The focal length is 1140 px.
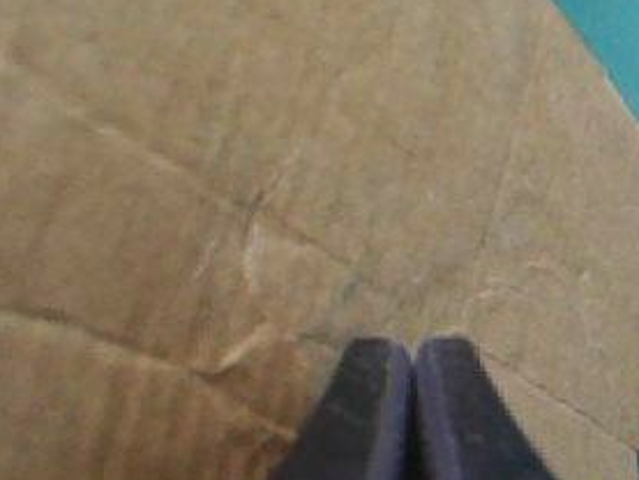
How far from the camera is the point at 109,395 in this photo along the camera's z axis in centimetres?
10.0

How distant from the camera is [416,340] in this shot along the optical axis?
14.3 centimetres

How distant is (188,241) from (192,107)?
0.012 metres

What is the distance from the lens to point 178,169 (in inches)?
4.05

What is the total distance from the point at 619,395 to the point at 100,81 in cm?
14.7

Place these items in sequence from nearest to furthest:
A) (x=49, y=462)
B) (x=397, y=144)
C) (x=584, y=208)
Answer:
(x=49, y=462)
(x=397, y=144)
(x=584, y=208)

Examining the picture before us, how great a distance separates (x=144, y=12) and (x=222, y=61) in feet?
0.036

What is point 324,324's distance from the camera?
126 mm

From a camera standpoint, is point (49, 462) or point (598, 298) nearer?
point (49, 462)

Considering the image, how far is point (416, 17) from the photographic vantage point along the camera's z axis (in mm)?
132

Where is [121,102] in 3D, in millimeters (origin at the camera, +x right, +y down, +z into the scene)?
(-17, -12, 96)

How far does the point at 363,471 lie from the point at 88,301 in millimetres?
26

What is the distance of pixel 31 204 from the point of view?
0.296 ft

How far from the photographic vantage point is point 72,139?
92 mm

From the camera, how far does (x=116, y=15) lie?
9.4 cm

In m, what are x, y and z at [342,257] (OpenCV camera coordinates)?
(0.003, 0.002, 0.127)

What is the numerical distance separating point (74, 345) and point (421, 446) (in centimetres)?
3.1

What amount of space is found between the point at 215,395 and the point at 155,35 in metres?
0.035

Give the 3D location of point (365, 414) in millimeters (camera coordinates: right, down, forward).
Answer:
(4, 15, 101)

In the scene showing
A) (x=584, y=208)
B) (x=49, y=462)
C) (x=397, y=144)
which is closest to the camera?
(x=49, y=462)

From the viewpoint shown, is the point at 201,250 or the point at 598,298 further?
the point at 598,298

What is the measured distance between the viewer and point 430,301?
14.5 centimetres

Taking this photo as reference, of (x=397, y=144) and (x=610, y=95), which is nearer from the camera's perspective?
(x=397, y=144)
